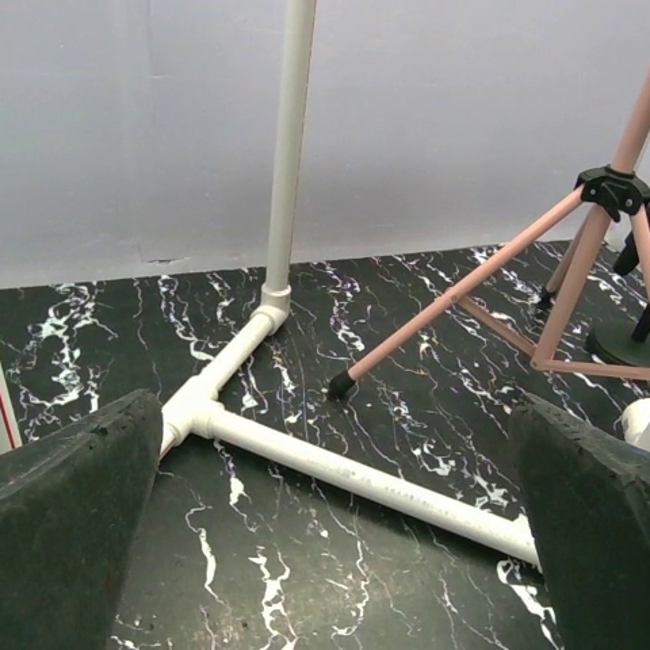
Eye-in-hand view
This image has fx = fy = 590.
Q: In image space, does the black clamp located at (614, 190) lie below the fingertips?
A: no
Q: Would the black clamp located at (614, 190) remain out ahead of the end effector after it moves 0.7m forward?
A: no
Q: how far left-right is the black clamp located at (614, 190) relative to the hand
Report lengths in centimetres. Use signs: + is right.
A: 23.3
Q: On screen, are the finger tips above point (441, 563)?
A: yes
